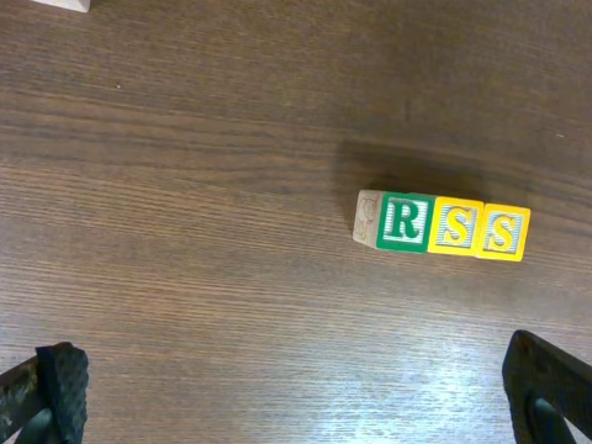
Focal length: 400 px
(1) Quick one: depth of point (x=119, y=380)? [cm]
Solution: Roughly 21.4 cm.
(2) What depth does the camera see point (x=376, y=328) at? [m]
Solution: Close to 0.247 m.
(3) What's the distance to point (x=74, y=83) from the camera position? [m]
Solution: Point (x=74, y=83) sits about 0.191 m away.
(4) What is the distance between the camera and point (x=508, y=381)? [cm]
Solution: That's 8.8 cm.
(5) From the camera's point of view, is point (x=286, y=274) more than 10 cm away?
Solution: Yes
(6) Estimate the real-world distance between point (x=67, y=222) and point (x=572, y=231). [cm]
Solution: Roughly 31.2 cm.
